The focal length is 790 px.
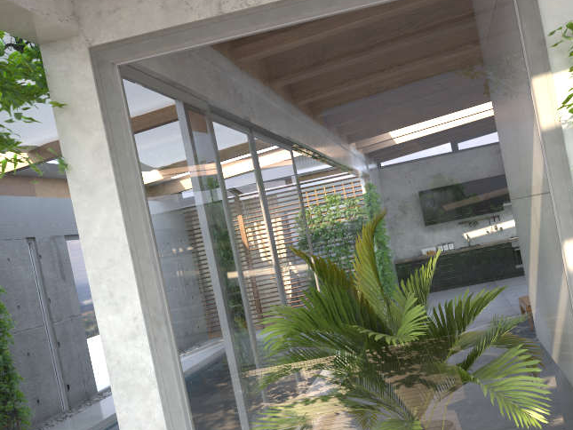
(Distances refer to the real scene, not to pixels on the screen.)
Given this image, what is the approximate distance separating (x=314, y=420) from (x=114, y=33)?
181 centimetres

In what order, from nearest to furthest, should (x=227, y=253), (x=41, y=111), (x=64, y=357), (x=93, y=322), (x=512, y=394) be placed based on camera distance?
(x=512, y=394) → (x=227, y=253) → (x=41, y=111) → (x=64, y=357) → (x=93, y=322)

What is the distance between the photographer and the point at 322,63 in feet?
10.7

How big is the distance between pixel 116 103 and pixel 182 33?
402 millimetres

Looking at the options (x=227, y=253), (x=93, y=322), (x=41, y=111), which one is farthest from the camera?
(x=93, y=322)

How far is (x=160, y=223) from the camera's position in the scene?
339 centimetres

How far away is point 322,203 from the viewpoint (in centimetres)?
325

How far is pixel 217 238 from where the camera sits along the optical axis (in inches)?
131

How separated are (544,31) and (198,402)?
81.5 inches

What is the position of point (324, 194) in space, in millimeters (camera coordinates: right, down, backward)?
(158, -85, -3247)

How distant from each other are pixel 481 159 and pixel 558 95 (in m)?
0.38

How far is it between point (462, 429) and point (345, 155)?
122cm

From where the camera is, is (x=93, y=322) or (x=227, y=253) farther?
(x=93, y=322)

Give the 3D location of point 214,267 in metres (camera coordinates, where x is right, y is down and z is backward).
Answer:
(-0.30, 0.22, -3.34)

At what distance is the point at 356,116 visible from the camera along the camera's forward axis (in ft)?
10.6

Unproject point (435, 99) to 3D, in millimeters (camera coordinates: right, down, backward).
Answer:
(600, -462, -3157)

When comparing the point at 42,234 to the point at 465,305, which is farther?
the point at 42,234

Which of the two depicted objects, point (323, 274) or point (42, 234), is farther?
point (42, 234)

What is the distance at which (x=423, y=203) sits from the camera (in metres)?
3.17

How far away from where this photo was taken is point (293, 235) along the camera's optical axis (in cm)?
327

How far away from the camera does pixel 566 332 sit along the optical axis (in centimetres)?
305

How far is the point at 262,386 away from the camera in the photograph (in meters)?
3.30

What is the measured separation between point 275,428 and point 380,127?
133 cm
